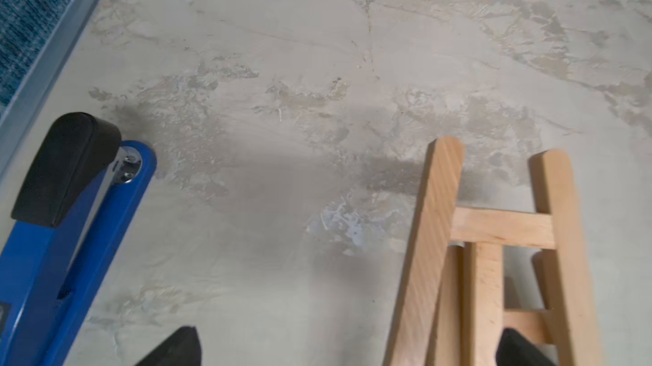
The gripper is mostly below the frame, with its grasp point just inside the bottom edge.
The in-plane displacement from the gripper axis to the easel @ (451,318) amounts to 61 mm to the right and 71 mm down.
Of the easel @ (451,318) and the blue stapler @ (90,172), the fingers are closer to the easel.
